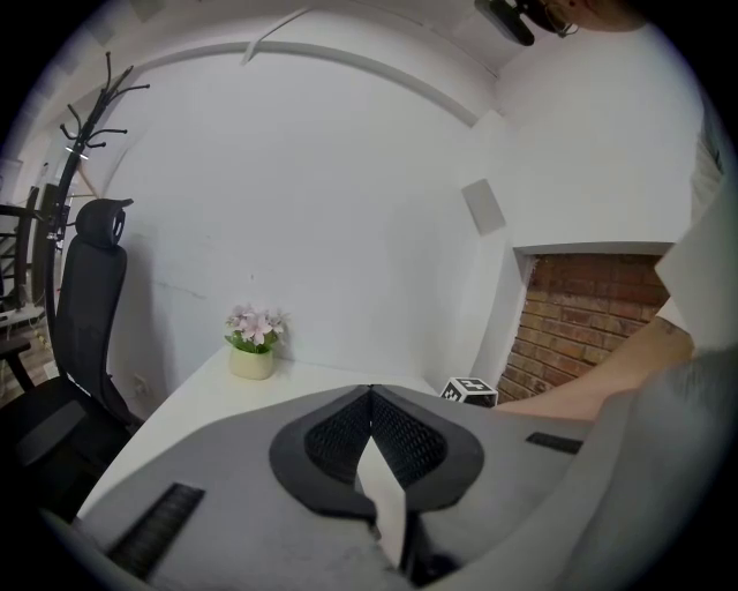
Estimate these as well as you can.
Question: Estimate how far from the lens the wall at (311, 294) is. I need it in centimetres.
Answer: 58.7 centimetres

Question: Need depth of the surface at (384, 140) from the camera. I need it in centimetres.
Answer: 58.8 centimetres

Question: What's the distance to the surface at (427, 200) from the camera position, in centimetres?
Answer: 66.5 centimetres

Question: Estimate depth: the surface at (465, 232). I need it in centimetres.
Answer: 73.3 centimetres

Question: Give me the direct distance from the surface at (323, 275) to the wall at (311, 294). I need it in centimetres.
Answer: 7.9 centimetres

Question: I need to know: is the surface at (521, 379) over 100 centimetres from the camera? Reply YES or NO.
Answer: NO

